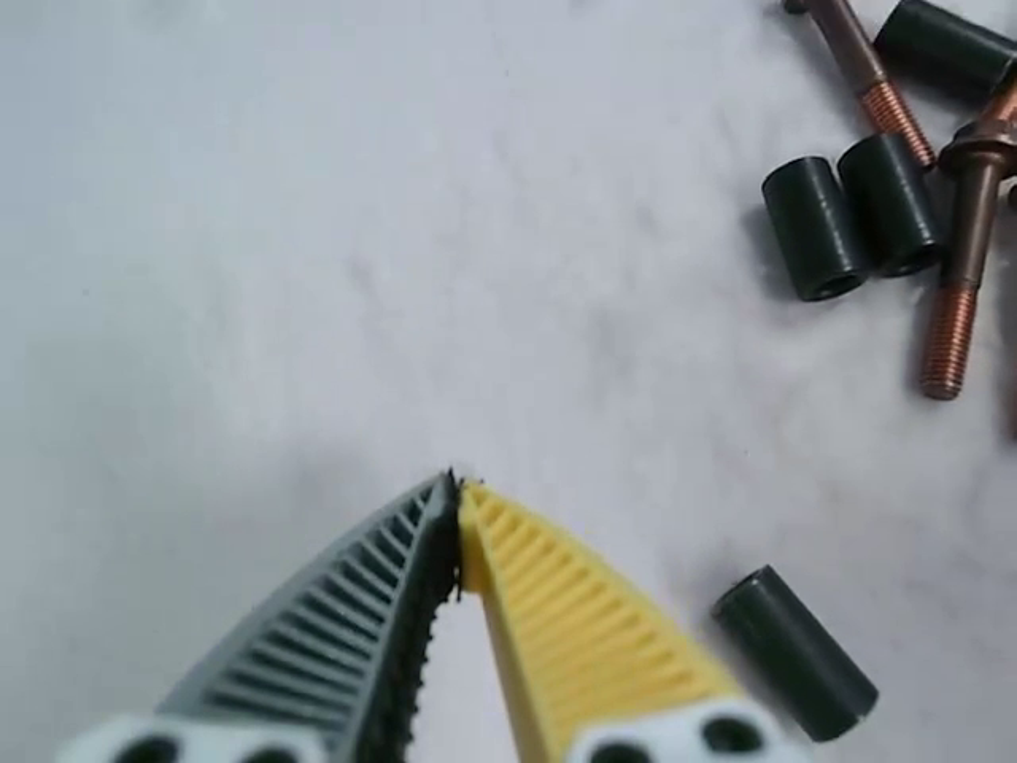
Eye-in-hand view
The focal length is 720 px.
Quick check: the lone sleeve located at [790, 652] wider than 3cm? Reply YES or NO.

NO

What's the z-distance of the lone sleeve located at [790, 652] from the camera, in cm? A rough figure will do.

Looks like 15cm.

